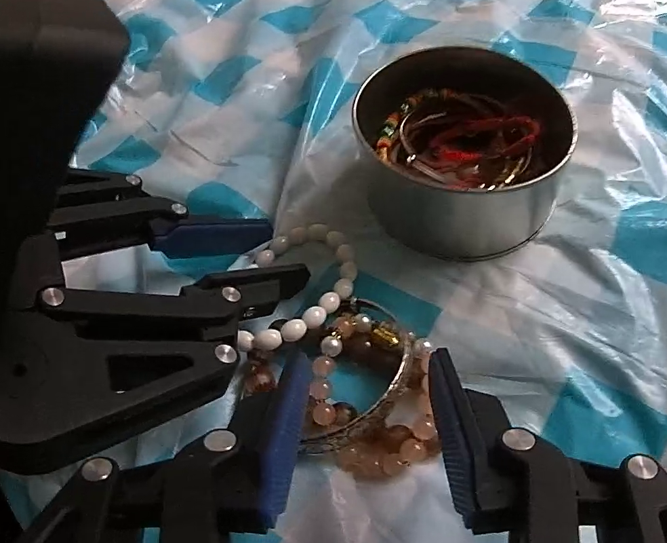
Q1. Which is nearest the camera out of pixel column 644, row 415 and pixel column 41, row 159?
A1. pixel column 41, row 159

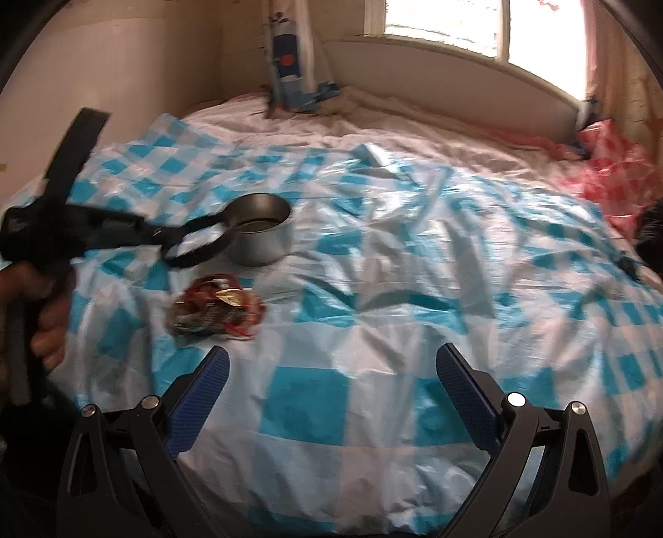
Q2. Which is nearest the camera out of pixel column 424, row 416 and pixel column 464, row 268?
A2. pixel column 424, row 416

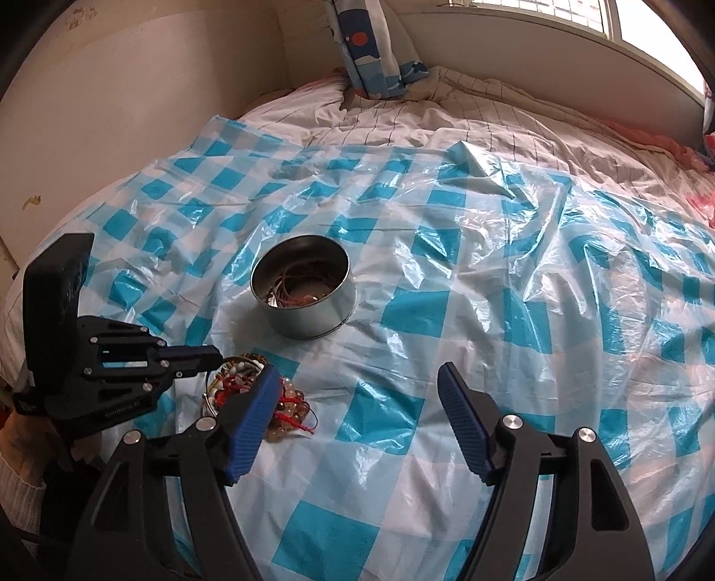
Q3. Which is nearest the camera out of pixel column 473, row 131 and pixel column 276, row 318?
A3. pixel column 276, row 318

